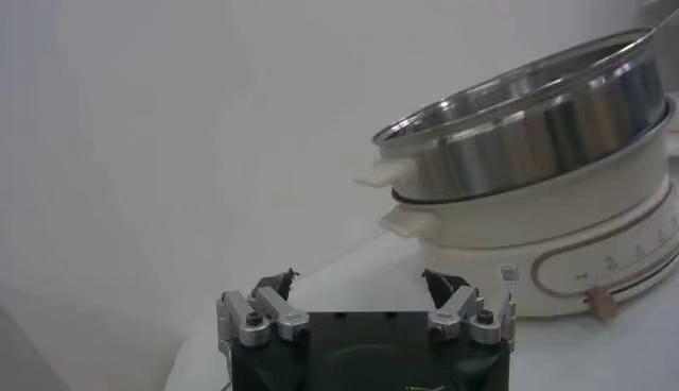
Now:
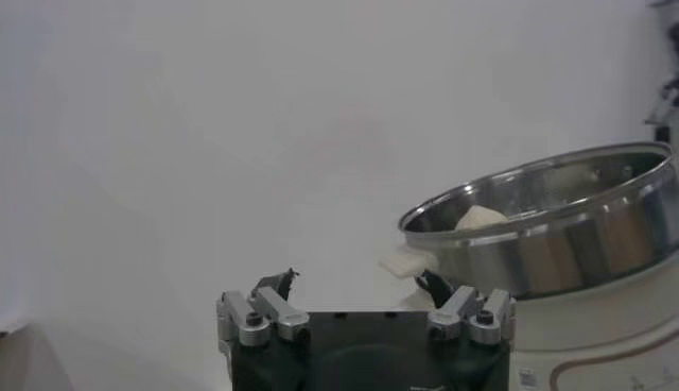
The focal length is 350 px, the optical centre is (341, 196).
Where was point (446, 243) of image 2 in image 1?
[423, 145]
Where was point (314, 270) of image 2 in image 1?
[292, 208]
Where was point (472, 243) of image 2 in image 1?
[449, 141]
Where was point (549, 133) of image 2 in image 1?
[522, 52]
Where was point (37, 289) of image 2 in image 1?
out of view
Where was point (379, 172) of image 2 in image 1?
[351, 102]
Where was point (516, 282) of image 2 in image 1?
[493, 176]
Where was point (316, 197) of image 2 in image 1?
[288, 132]
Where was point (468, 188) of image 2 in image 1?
[444, 104]
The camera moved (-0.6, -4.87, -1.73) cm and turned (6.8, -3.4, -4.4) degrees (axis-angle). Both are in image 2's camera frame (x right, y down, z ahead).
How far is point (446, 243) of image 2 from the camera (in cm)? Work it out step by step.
Match in image 1: (423, 145)
Lens distortion: small
Without the rotation = (423, 145) rotated by (-6.8, 3.4, 4.4) degrees = (447, 194)
Parallax in y = 194 - 243 = -49 px
Pixels from centre = 194 - 196 = -2 px
Depth = (focal length * move down - pixels from centre * move ahead) / parallax = (350 * (-4.87) - (-2) * (-1.73)) / (-49) = (-1704.5 - 3.46) / (-49) = -1707.96 / (-49) = 34.9 cm
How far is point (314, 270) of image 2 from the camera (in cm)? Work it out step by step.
Match in image 1: (292, 208)
Lens distortion: small
Without the rotation = (292, 208) rotated by (-6.8, 3.4, 4.4) degrees = (310, 247)
Parallax in y = 247 - 270 = -23 px
Pixels from centre = 247 - 196 = 51 px
Depth = (focal length * move down - pixels from centre * move ahead) / parallax = (350 * (-4.87) - 51 * (-1.73)) / (-23) = (-1704.5 - (-88.23)) / (-23) = -1616.27 / (-23) = 70.3 cm
